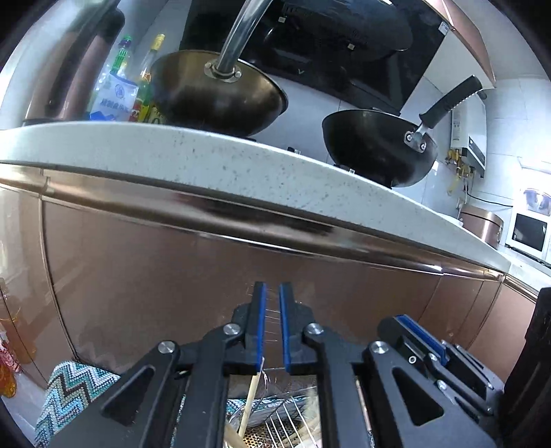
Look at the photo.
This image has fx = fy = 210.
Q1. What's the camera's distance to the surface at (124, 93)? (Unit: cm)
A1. 31.4 cm from the camera.

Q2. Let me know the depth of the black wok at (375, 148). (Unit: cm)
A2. 38.9 cm, roughly.

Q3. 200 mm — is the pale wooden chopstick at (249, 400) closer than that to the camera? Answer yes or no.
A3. Yes

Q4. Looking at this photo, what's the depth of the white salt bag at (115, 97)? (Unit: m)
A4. Roughly 0.294 m from the viewpoint.

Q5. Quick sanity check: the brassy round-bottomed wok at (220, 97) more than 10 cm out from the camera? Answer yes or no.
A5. Yes

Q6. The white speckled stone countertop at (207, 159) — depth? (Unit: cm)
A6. Around 15.2 cm.

